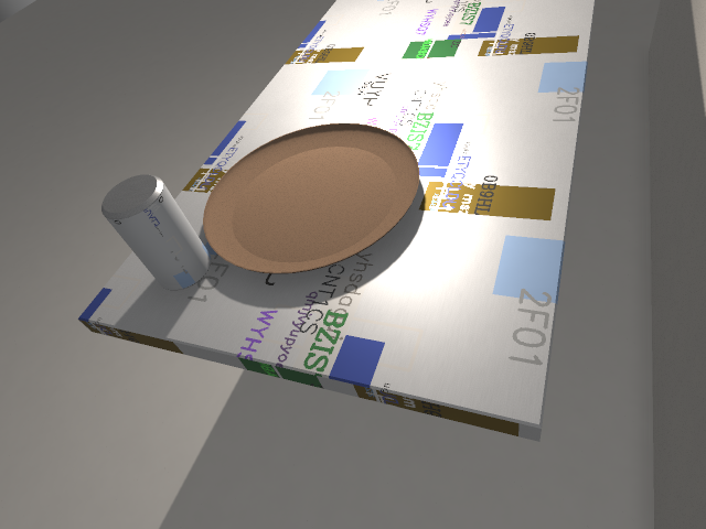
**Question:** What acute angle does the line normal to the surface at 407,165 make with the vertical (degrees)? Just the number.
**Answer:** 30

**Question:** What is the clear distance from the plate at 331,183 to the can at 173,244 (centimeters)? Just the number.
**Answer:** 0.6

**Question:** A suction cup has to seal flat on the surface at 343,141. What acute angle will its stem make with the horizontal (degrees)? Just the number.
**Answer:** 69

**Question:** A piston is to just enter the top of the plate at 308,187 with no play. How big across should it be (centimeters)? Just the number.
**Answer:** 27.1

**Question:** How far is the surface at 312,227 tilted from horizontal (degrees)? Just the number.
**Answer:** 0

